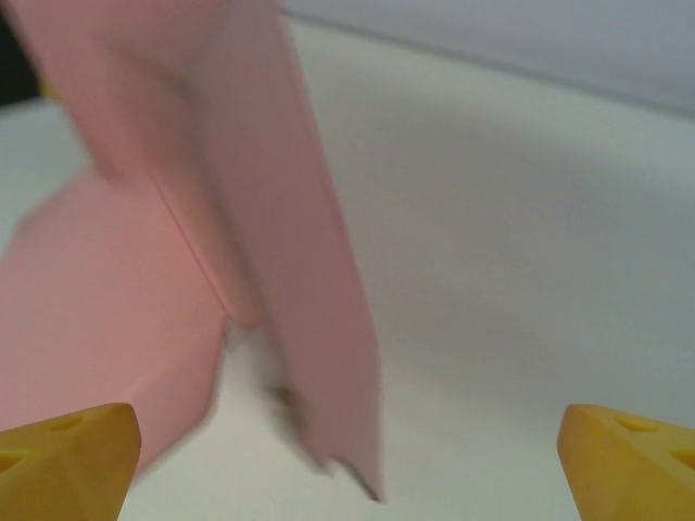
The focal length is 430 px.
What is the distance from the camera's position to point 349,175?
0.415m

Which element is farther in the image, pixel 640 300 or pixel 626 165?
pixel 626 165

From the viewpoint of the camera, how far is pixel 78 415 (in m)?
0.082

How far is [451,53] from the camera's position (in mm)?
495

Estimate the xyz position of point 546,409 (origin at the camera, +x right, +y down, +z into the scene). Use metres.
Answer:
(0.134, 0.102, 0.286)

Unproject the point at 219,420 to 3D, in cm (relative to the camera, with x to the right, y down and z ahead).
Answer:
(-9.3, 11.6, 30.4)

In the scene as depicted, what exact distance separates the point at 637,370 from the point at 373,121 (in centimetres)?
32.6

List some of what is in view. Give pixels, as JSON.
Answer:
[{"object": "paper box", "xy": [304, 292]}]

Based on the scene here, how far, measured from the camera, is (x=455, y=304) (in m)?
0.333

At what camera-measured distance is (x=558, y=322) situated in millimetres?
316

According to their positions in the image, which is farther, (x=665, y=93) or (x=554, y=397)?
(x=665, y=93)

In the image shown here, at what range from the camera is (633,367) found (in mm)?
293

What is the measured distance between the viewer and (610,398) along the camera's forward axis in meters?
0.284

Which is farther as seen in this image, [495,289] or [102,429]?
[495,289]

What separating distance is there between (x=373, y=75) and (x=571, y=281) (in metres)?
0.316

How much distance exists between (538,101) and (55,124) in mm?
553

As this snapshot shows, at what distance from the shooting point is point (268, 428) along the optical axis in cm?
29.9

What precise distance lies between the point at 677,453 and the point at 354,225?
0.322 m
